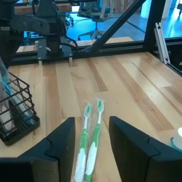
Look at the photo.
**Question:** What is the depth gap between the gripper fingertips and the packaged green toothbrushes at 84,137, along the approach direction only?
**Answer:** 0.163 meters

